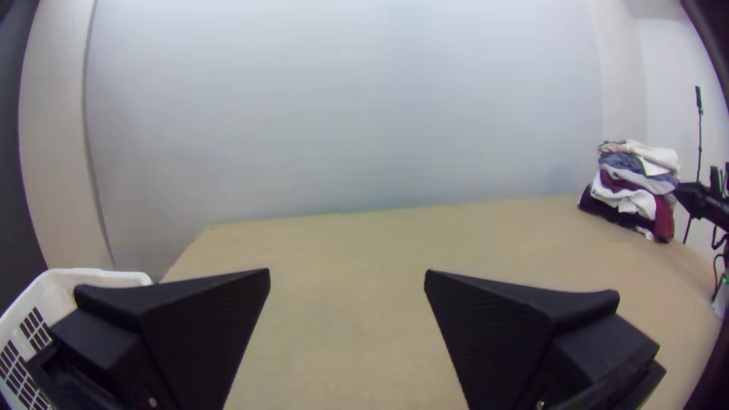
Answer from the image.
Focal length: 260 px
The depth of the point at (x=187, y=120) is 0.476 m.
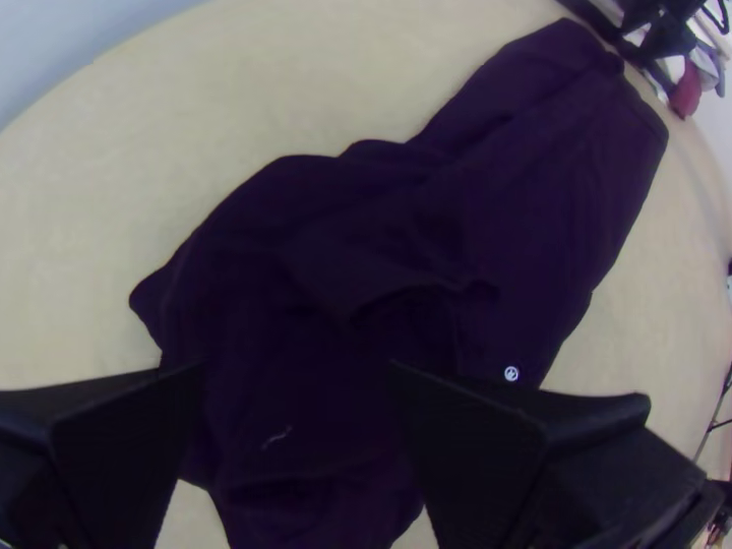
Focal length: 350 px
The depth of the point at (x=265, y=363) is 0.171 m.
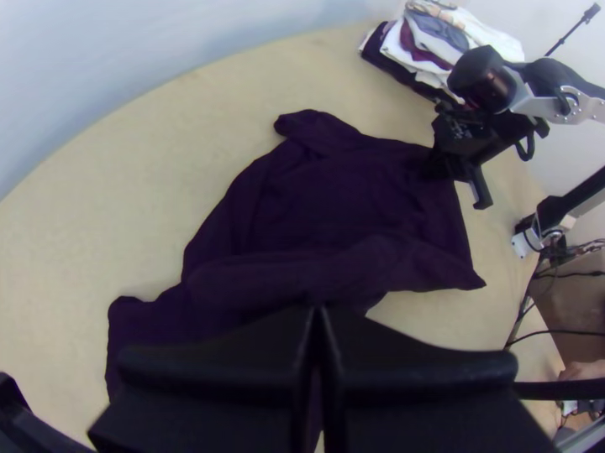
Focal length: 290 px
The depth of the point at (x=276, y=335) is 0.066 m.
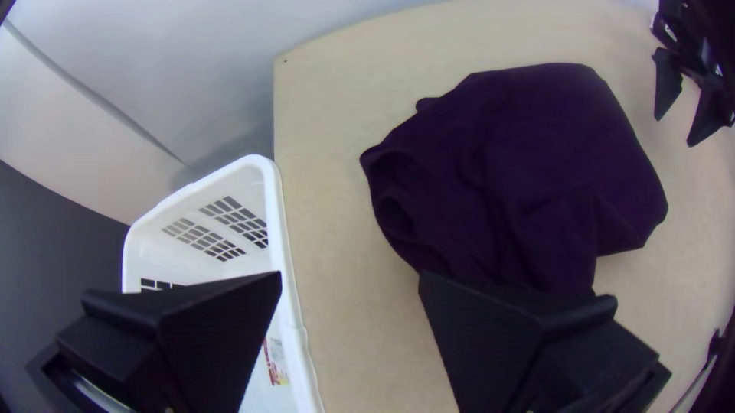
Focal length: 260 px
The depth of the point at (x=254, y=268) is 0.542 m.
